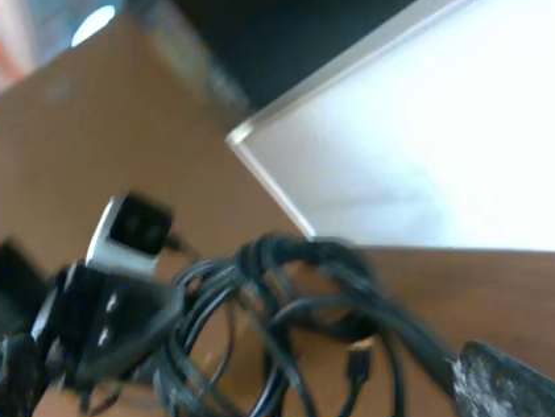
At what distance from the camera does pixel [415, 203] appear? Round it. -> 77 centimeters
If you stretched a string from pixel [313, 197] straight to pixel [389, 94], how long would it be? Round it. -> 44 centimeters
Work out how far pixel [175, 302] is from the camera's viewpoint. Round it. -> 23 centimeters
For this image, determine the depth of pixel [313, 197]. Round it. -> 103 centimeters
What's the camera's distance to pixel [429, 110]? Round it. -> 59 centimeters
Ranking pixel [11, 287] and pixel [389, 94] by distance from the camera, which comes out farther? -> pixel [389, 94]
Please report the distance between the lens and pixel [501, 219]. Round it. -> 64 centimeters
Give the 3D distance separating pixel [11, 287] and pixel [501, 219]. Round it. -> 63 centimeters
